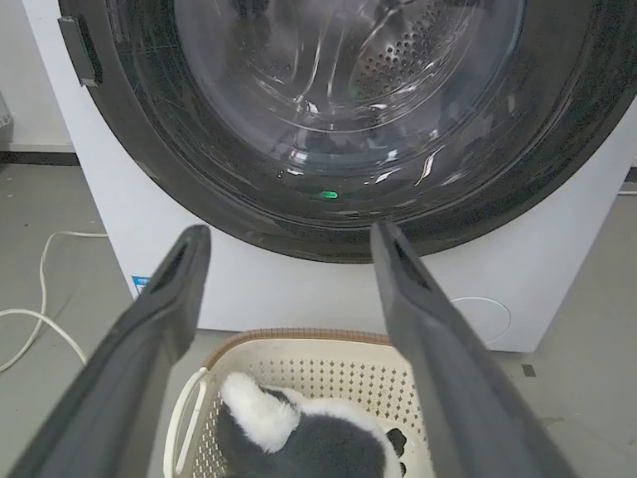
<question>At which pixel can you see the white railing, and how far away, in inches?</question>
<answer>No white railing in view, so I can't say.</answer>
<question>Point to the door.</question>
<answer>(570, 89)</answer>
